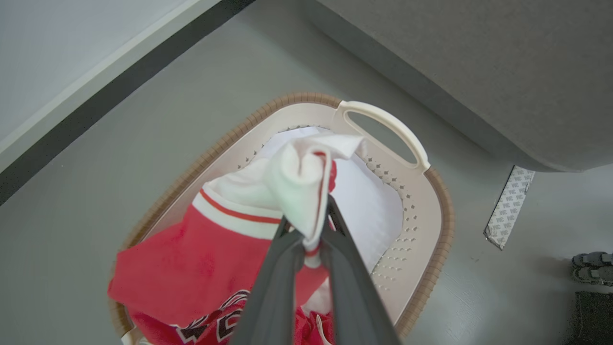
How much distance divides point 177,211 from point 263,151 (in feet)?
0.388

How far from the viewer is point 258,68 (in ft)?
1.464

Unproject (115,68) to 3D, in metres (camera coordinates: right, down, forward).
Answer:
(-0.301, -0.179, 0.350)

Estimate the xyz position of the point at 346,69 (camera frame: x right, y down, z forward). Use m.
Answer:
(0.077, -0.222, 0.455)

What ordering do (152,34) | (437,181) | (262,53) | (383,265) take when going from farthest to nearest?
(262,53) > (152,34) > (383,265) > (437,181)

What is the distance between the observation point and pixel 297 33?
1.559ft

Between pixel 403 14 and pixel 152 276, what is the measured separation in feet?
1.254

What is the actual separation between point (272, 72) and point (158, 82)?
21.0 centimetres

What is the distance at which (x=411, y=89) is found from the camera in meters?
0.368

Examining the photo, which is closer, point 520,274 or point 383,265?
point 383,265

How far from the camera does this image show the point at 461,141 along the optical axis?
424 mm

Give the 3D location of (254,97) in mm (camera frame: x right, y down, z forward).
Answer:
(-96, -156, 426)

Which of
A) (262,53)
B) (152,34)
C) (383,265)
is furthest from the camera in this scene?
(262,53)

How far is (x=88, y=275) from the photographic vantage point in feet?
1.047

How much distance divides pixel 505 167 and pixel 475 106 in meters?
0.190

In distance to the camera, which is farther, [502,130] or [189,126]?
[189,126]

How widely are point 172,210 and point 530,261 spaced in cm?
53.6

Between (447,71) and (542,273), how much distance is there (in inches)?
14.60

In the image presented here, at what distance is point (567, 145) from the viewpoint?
0.265 metres

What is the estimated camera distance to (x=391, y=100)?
438mm

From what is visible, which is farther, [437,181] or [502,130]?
[502,130]

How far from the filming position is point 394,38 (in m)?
0.312

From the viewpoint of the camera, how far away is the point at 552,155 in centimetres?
28.5
